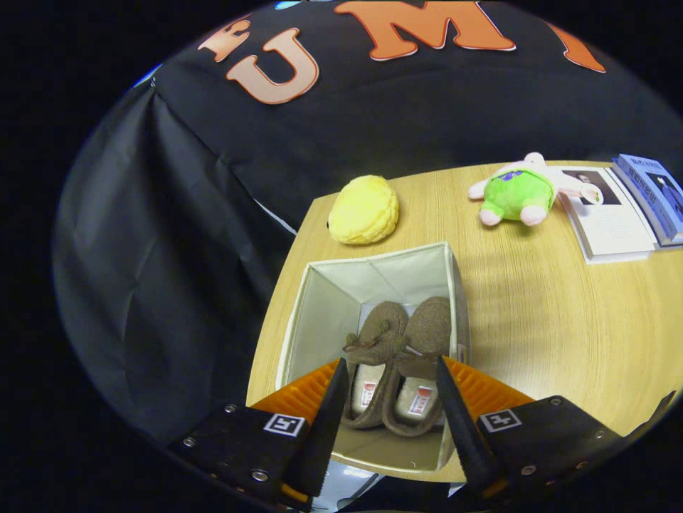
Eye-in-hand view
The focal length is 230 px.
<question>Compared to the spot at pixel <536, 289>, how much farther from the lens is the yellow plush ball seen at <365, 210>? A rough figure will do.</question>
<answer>17 centimetres</answer>
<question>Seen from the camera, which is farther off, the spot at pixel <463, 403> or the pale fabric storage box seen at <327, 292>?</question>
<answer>the pale fabric storage box seen at <327, 292></answer>
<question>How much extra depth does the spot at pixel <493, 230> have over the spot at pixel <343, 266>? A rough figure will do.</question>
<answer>9 centimetres</answer>
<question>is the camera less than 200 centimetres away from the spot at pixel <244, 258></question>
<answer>yes</answer>
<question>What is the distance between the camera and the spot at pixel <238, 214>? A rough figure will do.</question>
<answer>85 centimetres</answer>
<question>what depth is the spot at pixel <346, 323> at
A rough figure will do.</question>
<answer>34 centimetres</answer>
